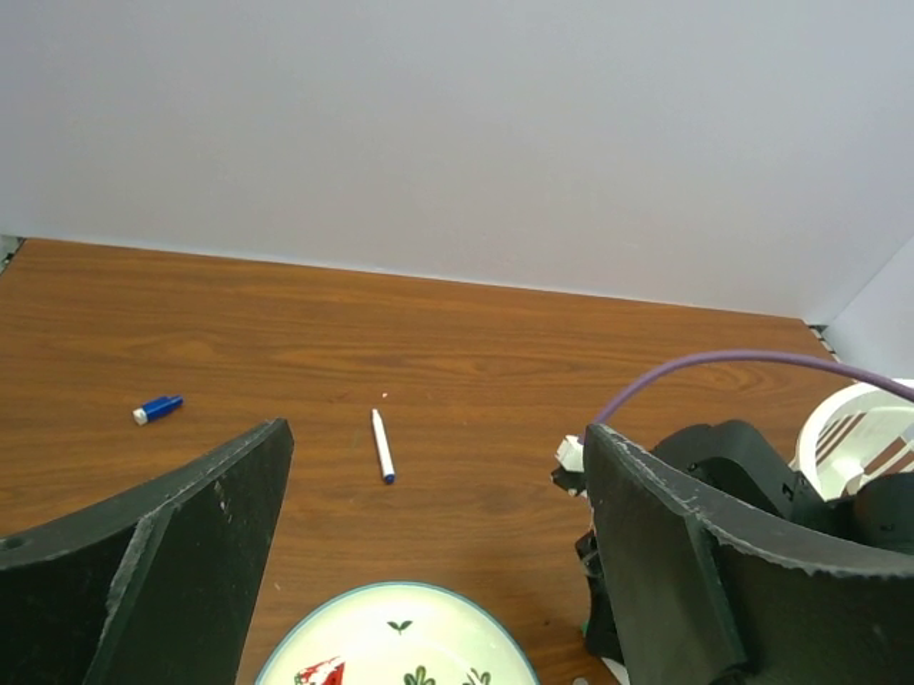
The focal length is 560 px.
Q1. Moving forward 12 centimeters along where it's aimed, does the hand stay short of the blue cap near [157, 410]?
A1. yes

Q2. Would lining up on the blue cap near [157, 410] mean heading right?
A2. no

